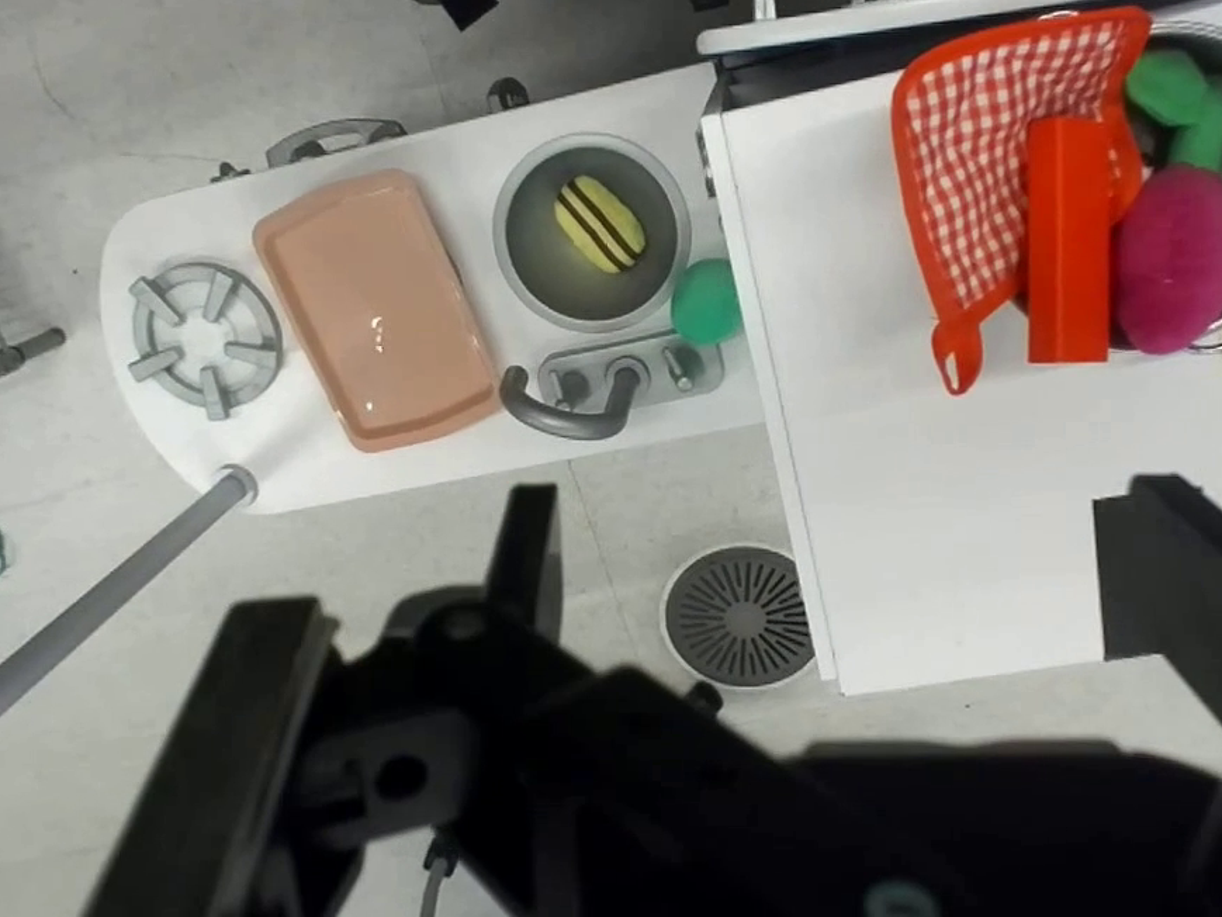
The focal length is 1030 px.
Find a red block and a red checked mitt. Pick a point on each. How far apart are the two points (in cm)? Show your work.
Red block: at (1068, 242), depth ≈ 38.6 cm
Red checked mitt: at (983, 159), depth ≈ 38.8 cm
Difference in the image plane ≈ 4.4 cm
Depth difference = 38.8 − 38.6 = 0.2 cm
Total distance = √(difference in the image plane² + depth difference²) = √(4.4² + 0.2²) = 4.4 cm
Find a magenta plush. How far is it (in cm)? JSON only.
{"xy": [1181, 258], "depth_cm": 37.4}
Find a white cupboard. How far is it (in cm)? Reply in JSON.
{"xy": [928, 508], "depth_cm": 49.8}
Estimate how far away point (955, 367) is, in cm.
41.2
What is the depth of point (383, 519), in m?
1.501
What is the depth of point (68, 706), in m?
1.682
